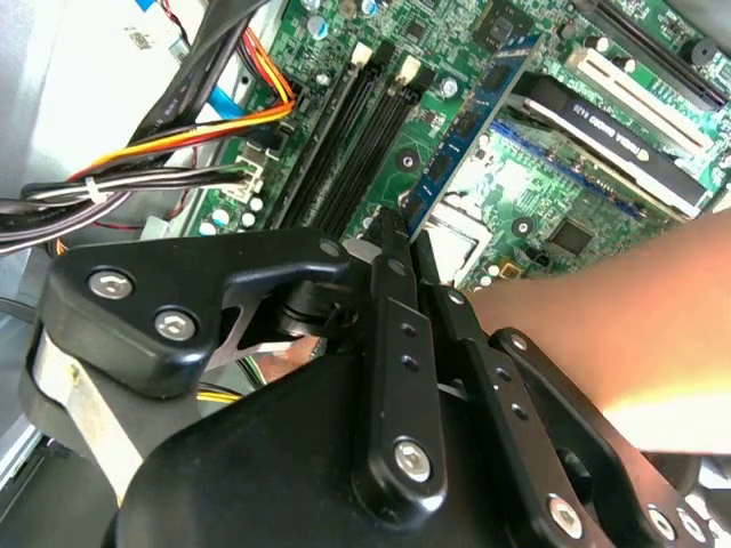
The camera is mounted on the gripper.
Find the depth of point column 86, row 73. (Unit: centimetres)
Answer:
21
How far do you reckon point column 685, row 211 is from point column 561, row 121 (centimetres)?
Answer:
7
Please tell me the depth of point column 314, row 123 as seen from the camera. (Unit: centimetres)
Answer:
21
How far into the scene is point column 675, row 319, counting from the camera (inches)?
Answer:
5
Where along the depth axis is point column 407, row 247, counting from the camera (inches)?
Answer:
6
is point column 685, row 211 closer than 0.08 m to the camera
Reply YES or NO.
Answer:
NO
